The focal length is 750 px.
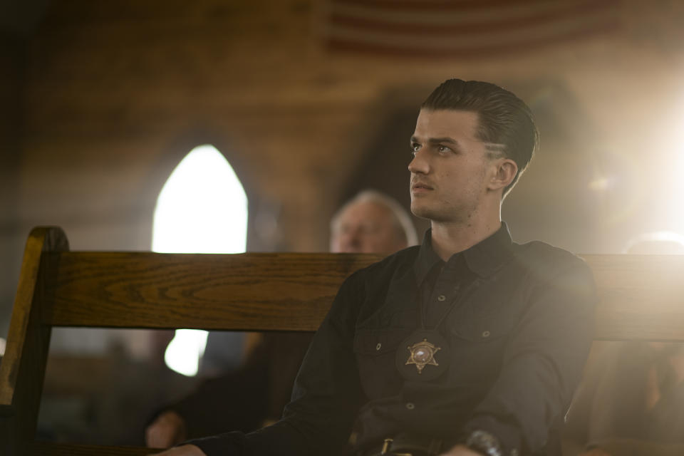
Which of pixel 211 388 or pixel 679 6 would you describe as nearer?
pixel 211 388

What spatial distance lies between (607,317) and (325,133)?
5068mm

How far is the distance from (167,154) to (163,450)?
17.8 ft

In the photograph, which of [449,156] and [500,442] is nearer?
[500,442]

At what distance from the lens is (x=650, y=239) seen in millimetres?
2219

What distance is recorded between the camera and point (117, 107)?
267 inches

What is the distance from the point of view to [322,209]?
244 inches

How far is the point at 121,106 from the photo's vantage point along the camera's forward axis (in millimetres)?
6766

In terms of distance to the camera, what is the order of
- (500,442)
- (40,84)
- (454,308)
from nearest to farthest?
(500,442), (454,308), (40,84)

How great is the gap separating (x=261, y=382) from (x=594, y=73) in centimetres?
424

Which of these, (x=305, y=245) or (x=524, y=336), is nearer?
(x=524, y=336)

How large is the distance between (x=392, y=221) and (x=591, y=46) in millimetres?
3561

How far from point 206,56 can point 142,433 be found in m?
3.84

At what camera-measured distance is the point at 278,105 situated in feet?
21.1

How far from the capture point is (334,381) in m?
1.32

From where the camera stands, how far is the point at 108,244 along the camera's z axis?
6520 mm

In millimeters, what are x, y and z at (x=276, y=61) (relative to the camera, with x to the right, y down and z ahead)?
(-576, -1455, 6531)

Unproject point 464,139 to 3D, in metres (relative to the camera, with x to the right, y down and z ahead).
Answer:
(0.21, -0.15, 1.28)

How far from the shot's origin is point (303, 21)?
255 inches

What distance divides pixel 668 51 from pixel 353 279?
16.8 feet

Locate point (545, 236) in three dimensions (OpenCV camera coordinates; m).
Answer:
(1.58, 0.06, 5.80)

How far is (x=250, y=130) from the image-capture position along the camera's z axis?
21.2ft

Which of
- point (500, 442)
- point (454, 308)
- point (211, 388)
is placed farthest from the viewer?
point (211, 388)
